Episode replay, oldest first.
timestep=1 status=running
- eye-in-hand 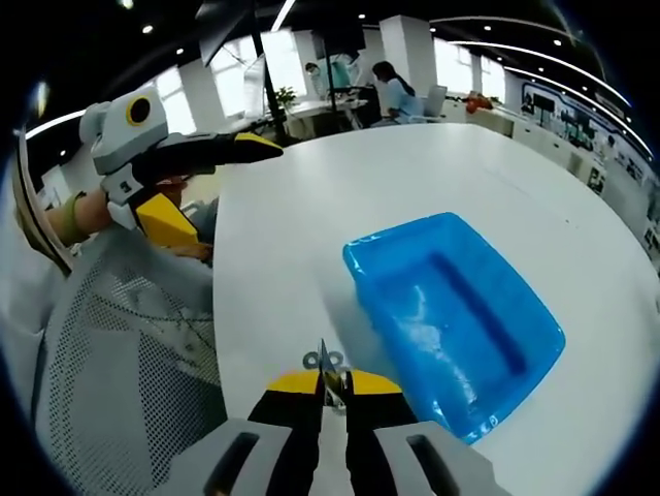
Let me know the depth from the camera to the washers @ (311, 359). 16.6cm
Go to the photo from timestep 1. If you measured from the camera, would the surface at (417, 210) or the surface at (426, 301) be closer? The surface at (426, 301)
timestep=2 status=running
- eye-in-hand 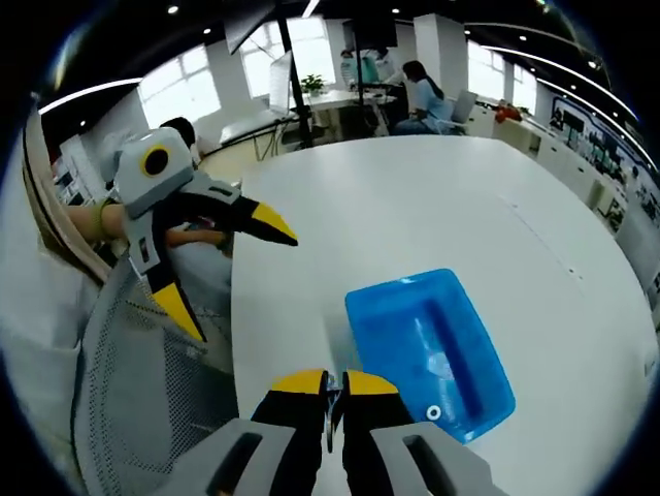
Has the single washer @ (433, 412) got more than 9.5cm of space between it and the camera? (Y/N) Y
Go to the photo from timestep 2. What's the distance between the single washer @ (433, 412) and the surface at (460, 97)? 227.7cm
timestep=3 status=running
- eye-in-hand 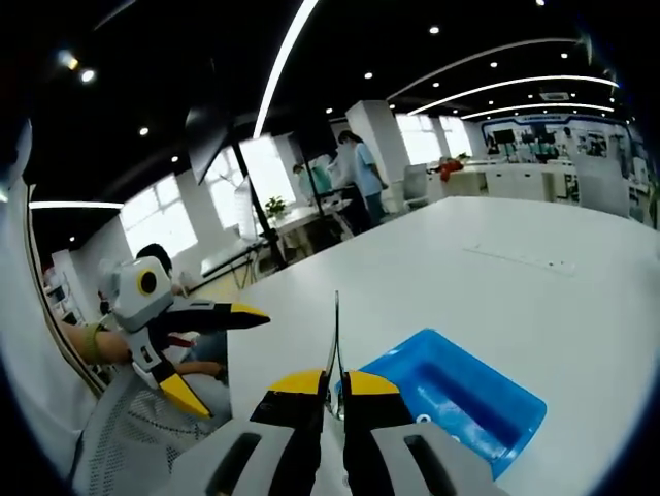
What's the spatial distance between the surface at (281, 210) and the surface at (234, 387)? 294.8cm
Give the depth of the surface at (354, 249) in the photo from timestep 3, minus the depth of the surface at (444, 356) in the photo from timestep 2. 50.6cm
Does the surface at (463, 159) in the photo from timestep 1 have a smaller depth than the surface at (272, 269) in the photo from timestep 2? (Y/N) N
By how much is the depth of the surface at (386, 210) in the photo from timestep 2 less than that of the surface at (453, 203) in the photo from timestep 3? 49.8cm
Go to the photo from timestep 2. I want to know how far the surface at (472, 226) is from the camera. 32.2cm
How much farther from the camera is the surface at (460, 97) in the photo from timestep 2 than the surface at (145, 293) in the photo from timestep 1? 111.8cm
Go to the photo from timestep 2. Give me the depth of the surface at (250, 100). 287.0cm
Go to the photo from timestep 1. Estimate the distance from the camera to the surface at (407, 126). 65.8cm
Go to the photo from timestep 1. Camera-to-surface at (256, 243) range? 28.3cm
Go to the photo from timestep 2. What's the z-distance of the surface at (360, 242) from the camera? 32.2cm
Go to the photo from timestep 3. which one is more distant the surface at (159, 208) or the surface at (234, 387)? The surface at (159, 208)
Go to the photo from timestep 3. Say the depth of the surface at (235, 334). 42.5cm
